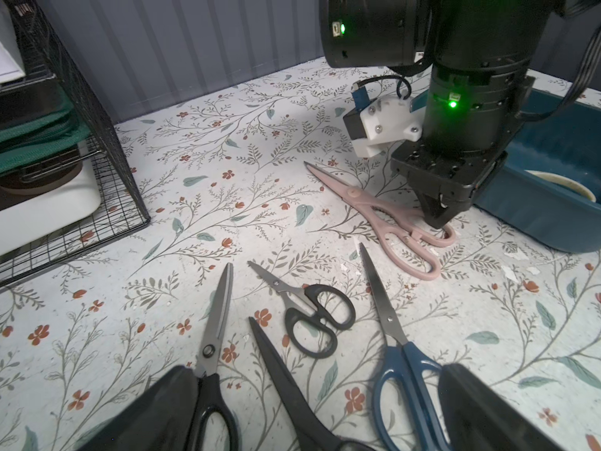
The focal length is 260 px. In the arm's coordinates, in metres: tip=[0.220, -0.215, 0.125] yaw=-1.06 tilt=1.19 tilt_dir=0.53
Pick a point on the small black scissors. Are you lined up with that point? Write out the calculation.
Small black scissors: at (297, 409)
Where the gripper would land, going straight down: (323, 421)
Offset right in the picture: about -0.018 m
Offset up in the picture: about 0.007 m
Picture right, in the arm's axes = (cos(yaw), sin(yaw)) = (cos(-1.06), sin(-1.06)) = (0.489, -0.872)
Picture up, in the arm's axes = (-sin(yaw), cos(yaw)) = (0.872, 0.489)
Move = offset right * picture right + offset up * picture up = -0.018 * (0.489, -0.872) + 0.007 * (0.872, 0.489) = (-0.003, 0.019) m
Target = tip + move = (0.220, -0.215) + (-0.003, 0.019) = (0.217, -0.196) m
Length of the move = sqrt((-0.003)^2 + 0.019^2) = 0.019 m
Lined up (within 0.02 m)? 0.019 < 0.02, so yes
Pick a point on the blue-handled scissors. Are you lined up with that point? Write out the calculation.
Blue-handled scissors: at (405, 361)
Where the gripper would land, going straight down: (323, 421)
Offset right in the picture: about 0.064 m
Offset up in the picture: about 0.035 m
Picture right, in the arm's axes = (cos(yaw), sin(yaw)) = (cos(-1.06), sin(-1.06)) = (0.489, -0.872)
Picture up, in the arm's axes = (-sin(yaw), cos(yaw)) = (0.872, 0.489)
Move = offset right * picture right + offset up * picture up = 0.064 * (0.489, -0.872) + 0.035 * (0.872, 0.489) = (0.062, -0.039) m
Target = tip + move = (0.220, -0.215) + (0.062, -0.039) = (0.282, -0.254) m
Length of the move = sqrt(0.062^2 + (-0.039)^2) = 0.073 m
Lined up (within 0.02 m)? 0.073 >= 0.02, so no
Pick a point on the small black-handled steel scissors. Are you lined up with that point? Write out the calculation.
Small black-handled steel scissors: at (307, 294)
Where the gripper would land, going straight down: (323, 421)
Offset right in the picture: about -0.011 m
Offset up in the picture: about 0.090 m
Picture right, in the arm's axes = (cos(yaw), sin(yaw)) = (cos(-1.06), sin(-1.06)) = (0.489, -0.872)
Picture up, in the arm's axes = (-sin(yaw), cos(yaw)) = (0.872, 0.489)
Move = offset right * picture right + offset up * picture up = -0.011 * (0.489, -0.872) + 0.090 * (0.872, 0.489) = (0.073, 0.054) m
Target = tip + move = (0.220, -0.215) + (0.073, 0.054) = (0.293, -0.161) m
Length of the move = sqrt(0.073^2 + 0.054^2) = 0.091 m
Lined up (within 0.02 m)? 0.091 >= 0.02, so no
